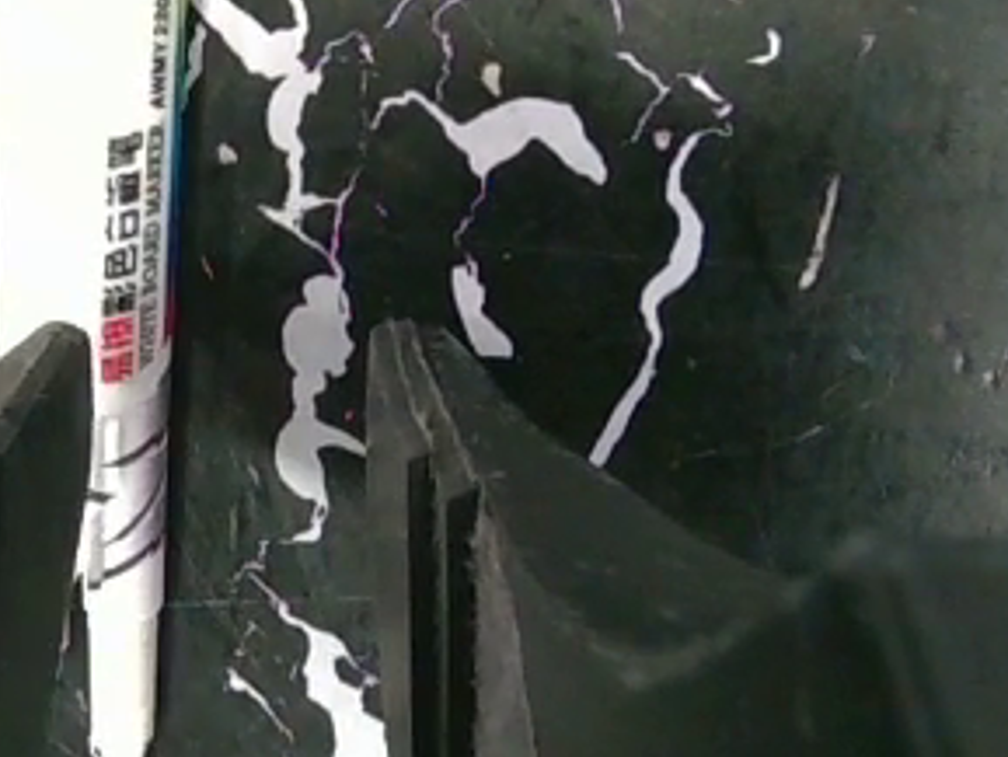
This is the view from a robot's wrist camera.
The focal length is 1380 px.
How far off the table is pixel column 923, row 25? Its height is 0.0 inches.
